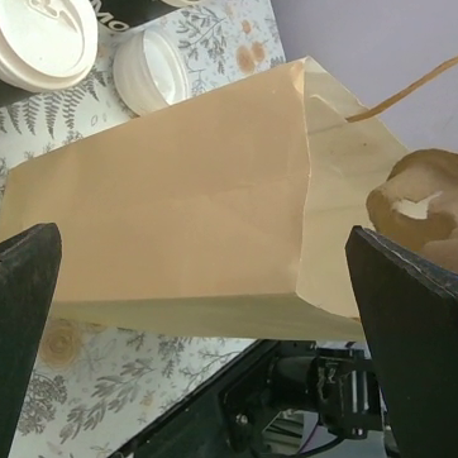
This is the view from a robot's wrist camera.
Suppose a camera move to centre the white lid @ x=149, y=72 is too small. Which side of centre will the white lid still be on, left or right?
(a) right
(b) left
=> (b)
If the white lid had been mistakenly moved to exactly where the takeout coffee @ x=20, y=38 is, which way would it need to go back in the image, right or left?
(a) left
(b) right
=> (b)
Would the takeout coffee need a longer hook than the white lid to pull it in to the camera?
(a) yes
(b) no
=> (b)
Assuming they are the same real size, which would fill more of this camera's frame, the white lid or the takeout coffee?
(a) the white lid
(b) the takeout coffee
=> (b)
